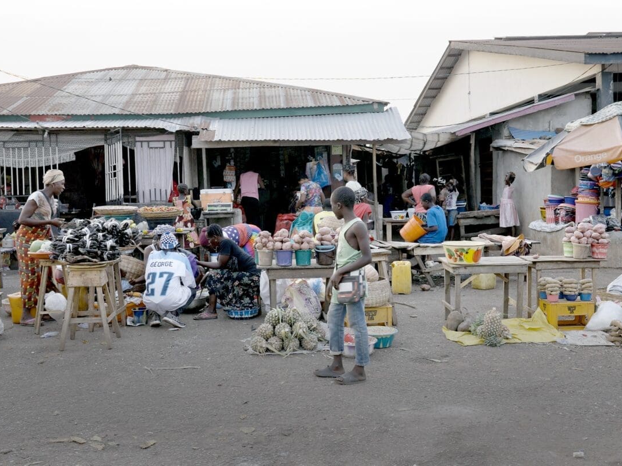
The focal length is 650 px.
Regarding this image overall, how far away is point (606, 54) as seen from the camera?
43.8 feet

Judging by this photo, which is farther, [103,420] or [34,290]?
[34,290]

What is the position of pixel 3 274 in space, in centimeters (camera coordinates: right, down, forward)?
(-545, 74, 1140)

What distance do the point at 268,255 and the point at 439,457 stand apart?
386 centimetres

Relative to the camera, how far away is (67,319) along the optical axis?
6.69 meters

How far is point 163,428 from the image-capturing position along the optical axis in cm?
451

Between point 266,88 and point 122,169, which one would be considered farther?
point 266,88

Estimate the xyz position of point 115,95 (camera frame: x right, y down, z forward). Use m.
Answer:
(-4.90, -3.44, 16.14)

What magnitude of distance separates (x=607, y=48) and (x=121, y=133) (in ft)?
36.5

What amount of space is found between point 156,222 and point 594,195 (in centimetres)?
822

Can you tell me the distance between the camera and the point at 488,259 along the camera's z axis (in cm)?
763

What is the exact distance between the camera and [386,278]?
7838 millimetres

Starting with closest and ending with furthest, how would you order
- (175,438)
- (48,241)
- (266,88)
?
(175,438), (48,241), (266,88)

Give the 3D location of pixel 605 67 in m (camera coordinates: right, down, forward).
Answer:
(6.28, -3.54, 13.84)

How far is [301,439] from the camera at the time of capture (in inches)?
170

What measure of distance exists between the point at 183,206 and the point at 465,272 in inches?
268

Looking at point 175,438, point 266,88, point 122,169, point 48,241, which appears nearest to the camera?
point 175,438

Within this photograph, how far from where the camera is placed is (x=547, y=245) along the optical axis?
13.1 m

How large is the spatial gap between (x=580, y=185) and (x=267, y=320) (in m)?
8.32

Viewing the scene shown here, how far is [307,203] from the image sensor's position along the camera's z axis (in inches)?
531

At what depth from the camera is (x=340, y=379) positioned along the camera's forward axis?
548cm

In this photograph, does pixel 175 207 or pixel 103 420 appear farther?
pixel 175 207

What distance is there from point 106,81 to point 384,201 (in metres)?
8.37
